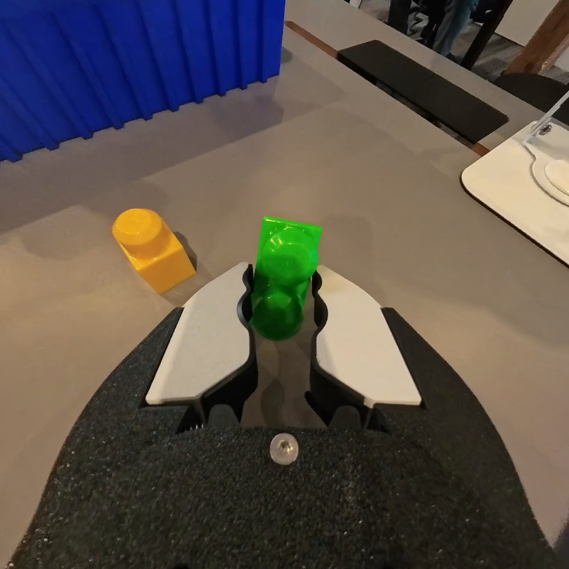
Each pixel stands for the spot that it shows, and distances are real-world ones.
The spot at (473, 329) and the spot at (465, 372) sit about 3.7 cm from each other.
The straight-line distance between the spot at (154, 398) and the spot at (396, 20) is 252.5 cm.
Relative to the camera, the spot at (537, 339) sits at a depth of 19.1 cm.
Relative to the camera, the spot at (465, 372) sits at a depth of 17.4 cm.
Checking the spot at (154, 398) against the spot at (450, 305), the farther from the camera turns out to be the spot at (450, 305).
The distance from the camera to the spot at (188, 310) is 9.1 cm.
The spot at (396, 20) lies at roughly 161.8 cm from the camera.
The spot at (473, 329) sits 18.9 cm from the camera.
